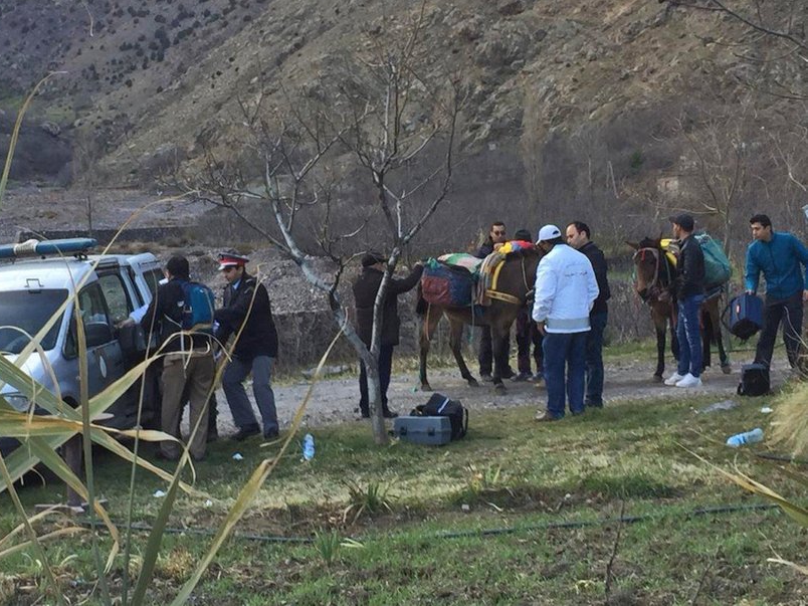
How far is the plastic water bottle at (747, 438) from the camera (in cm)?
878.5
